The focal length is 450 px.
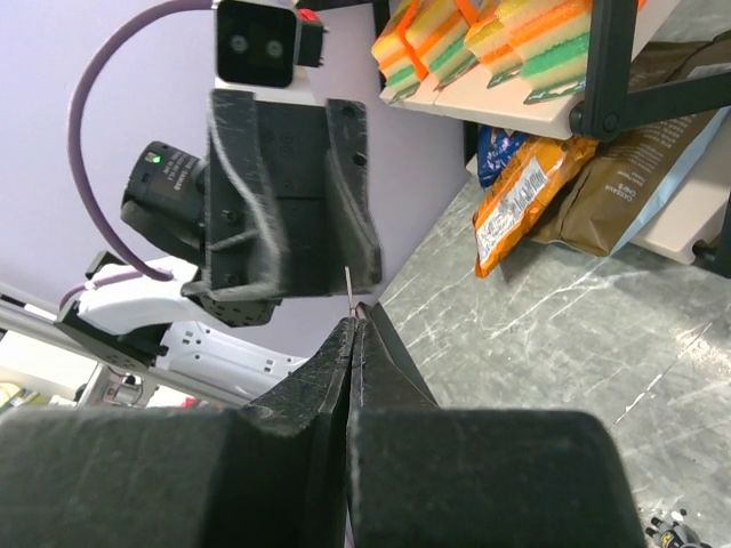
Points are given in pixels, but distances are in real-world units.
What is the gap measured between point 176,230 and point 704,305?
446 millimetres

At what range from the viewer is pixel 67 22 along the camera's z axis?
22.89 inches

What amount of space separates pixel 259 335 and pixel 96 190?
0.39m

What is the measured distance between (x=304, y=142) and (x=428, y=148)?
2.068 feet

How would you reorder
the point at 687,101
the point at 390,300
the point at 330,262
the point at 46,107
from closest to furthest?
the point at 330,262, the point at 687,101, the point at 46,107, the point at 390,300

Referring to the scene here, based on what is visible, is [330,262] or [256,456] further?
[330,262]

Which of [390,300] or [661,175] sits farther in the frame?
[390,300]

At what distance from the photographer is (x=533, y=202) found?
548 mm

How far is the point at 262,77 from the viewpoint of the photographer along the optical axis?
238 mm

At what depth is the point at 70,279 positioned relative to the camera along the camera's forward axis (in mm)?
715

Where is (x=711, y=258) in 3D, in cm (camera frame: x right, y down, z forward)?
(29.9, -1.1, 39.4)

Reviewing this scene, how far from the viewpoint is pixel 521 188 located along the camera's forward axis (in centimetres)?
57.9

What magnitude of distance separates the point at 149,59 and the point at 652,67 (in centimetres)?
66.3

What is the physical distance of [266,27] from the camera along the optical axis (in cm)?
22.6

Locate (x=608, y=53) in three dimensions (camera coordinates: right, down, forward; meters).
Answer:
(0.146, -0.136, 0.277)

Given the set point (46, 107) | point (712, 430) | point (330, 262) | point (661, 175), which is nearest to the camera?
point (330, 262)

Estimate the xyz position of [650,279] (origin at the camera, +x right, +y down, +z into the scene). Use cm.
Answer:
(28.4, 0.8, 45.6)

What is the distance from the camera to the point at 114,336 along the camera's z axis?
487mm

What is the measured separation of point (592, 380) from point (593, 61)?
0.31 metres

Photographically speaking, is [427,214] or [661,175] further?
[427,214]

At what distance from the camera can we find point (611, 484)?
0.100 ft

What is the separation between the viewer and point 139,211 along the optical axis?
11.01 inches

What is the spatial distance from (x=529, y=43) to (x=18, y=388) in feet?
11.13
